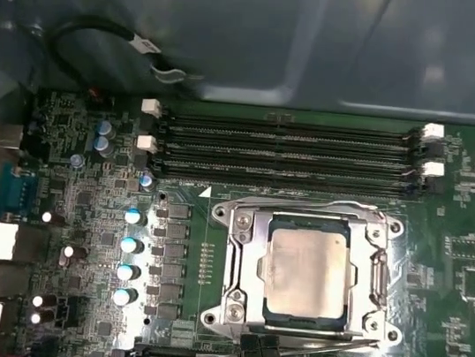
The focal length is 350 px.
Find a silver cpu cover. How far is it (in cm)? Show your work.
Position in the image: (307, 262)
Endpoints: (225, 268), (388, 273)
Span in pixels = sqrt((388 - 225)^2 + (273 - 268)^2) = 163 px
Physical span: about 8.4 cm
Distance = focal length * physical span / span in pixels = 350 * 8.4 / 163 = 18.0 cm
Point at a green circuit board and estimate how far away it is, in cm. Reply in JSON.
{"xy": [455, 304], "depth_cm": 18.1}
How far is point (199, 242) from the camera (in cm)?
18.5
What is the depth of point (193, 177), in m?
0.189
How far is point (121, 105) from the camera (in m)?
0.198
